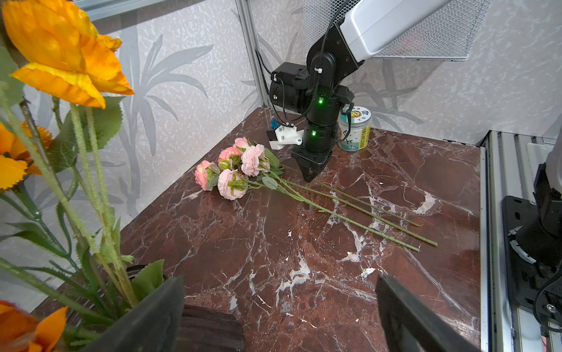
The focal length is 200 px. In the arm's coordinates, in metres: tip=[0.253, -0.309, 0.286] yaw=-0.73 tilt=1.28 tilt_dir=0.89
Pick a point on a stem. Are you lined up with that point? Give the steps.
Stem: pixel (397, 226)
Going straight down, the gripper lands: below the picture
Offset right in the picture ~ 0.188 m
Offset up in the picture ~ 0.182 m
Picture right, in the arm's axes = (cos(yaw), sin(yaw)) = (cos(-0.73), sin(-0.73)) = (0.745, -0.667)
Picture up, in the arm's axes = (-sin(yaw), cos(yaw)) = (0.667, 0.745)
Move = offset right * picture right + offset up * picture up = 0.188 * (0.745, -0.667) + 0.182 * (0.667, 0.745) = (0.261, 0.010) m
Goal = tip + move = (0.253, -0.309) + (0.261, 0.010) = (0.514, -0.299) m
Length of the move = sqrt(0.261**2 + 0.010**2) = 0.261 m
Lined up (within 0.02 m)? 0.261 >= 0.02, so no
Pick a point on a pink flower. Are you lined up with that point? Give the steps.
Pink flower: pixel (231, 181)
Going straight down, the gripper lands: below the picture
Offset right in the picture ~ -0.160 m
Offset up in the picture ~ 0.309 m
Picture right, in the arm's axes = (cos(yaw), sin(yaw)) = (cos(-0.73), sin(-0.73)) = (0.745, -0.667)
Picture up, in the arm's axes = (-sin(yaw), cos(yaw)) = (0.667, 0.745)
Move = offset right * picture right + offset up * picture up = -0.160 * (0.745, -0.667) + 0.309 * (0.667, 0.745) = (0.087, 0.337) m
Goal = tip + move = (0.253, -0.309) + (0.087, 0.337) = (0.340, 0.028) m
Length of the move = sqrt(0.087**2 + 0.337**2) = 0.348 m
Lined up (within 0.02 m)? 0.348 >= 0.02, so no
